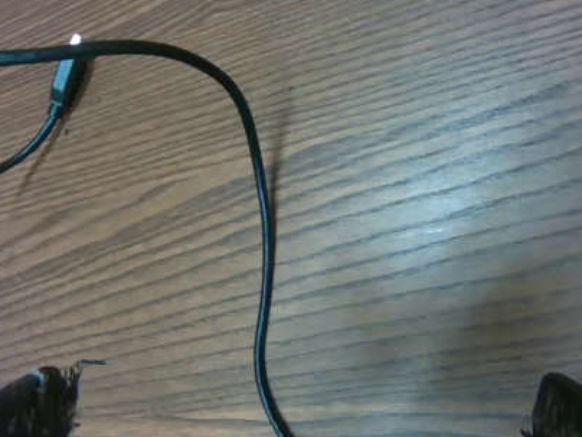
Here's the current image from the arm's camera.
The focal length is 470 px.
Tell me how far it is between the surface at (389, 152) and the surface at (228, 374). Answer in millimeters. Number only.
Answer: 133
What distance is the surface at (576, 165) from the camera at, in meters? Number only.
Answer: 0.182
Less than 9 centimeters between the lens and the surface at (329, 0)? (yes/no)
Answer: No.
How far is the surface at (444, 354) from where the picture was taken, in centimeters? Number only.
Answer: 19.6
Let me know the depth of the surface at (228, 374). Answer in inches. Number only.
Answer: 9.2
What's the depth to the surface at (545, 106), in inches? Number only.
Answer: 7.4
